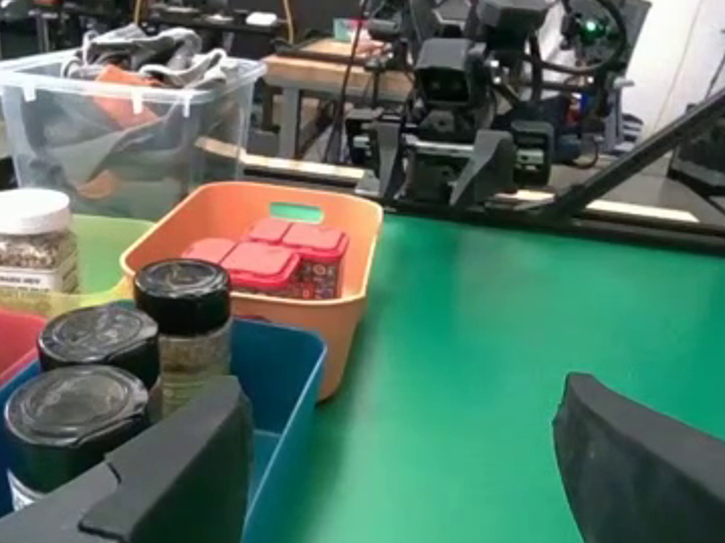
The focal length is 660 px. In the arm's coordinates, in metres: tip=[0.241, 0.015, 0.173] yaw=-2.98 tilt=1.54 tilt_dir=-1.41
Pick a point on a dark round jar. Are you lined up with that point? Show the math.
Dark round jar: pixel (77, 410)
Where the gripper would land if lowered straight down: below the image
Gap right in the image ≈ -0.087 m
Gap up in the image ≈ 0.080 m
Image right, in the arm's axes = (cos(yaw), sin(yaw)) = (cos(-2.98), sin(-2.98)) = (-0.987, -0.161)
Image up, in the arm's axes = (-sin(yaw), cos(yaw)) = (0.161, -0.987)
Move = gap right · image right + gap up · image up = -0.087 · (-0.987, -0.161) + 0.080 · (0.161, -0.987) = (0.099, -0.065) m
Goal = tip + move = (0.241, 0.015) + (0.099, -0.065) = (0.340, -0.050) m
Length of the move = √(0.099² + (-0.065)²) = 0.118 m
Lined up (within 0.02 m)? 0.118 ≥ 0.02, so no
